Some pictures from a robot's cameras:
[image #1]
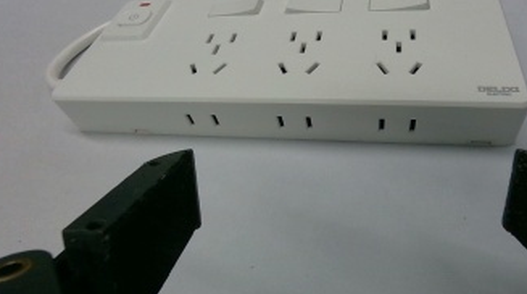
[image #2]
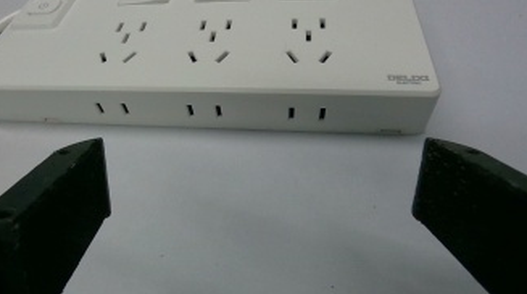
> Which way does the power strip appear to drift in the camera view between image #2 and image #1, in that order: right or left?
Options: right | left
right
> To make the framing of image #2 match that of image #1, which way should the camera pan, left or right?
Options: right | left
left
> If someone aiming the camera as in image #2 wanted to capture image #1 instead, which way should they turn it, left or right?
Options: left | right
left
